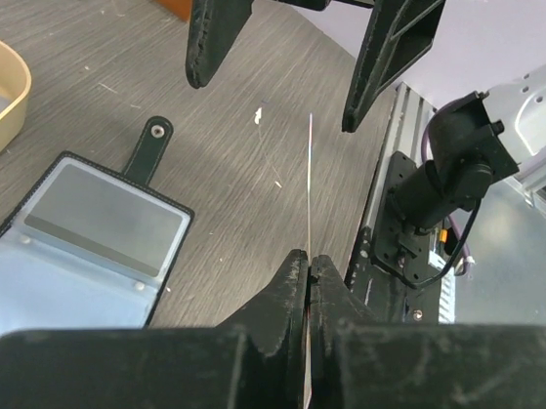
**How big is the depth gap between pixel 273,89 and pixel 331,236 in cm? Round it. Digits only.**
9

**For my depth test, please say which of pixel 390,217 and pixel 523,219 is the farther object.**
pixel 523,219

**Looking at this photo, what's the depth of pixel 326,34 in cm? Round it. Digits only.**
66

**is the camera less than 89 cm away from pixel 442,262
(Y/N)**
Y

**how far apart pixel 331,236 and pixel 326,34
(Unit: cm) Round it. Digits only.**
39

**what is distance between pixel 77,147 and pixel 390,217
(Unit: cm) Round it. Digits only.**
31

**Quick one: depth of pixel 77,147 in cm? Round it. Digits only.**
33

